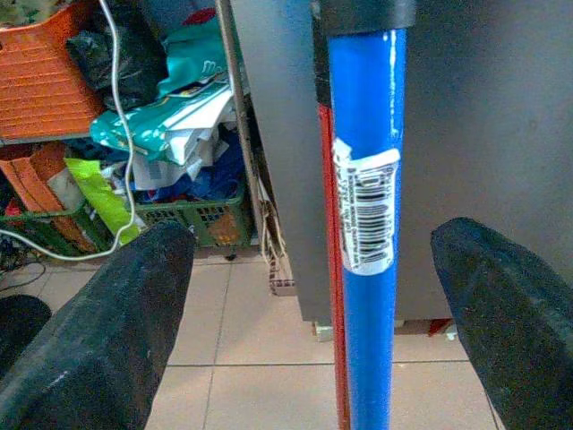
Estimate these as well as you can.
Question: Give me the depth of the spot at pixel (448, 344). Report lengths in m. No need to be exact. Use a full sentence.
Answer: The spot at pixel (448, 344) is at a depth of 0.78 m.

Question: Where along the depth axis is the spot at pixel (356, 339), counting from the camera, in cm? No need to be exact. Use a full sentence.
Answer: Measured from the camera, the spot at pixel (356, 339) is 14 cm away.

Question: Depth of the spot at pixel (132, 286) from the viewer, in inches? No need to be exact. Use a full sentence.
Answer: From the lens, the spot at pixel (132, 286) is about 3 in away.

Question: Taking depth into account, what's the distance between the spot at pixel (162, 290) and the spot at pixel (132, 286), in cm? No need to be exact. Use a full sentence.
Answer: distance from the spot at pixel (162, 290) to the spot at pixel (132, 286) is roughly 1 cm

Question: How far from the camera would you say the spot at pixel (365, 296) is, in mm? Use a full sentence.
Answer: In this image, the depth of the spot at pixel (365, 296) is roughly 127 mm.

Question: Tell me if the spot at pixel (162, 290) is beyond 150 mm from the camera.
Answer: No

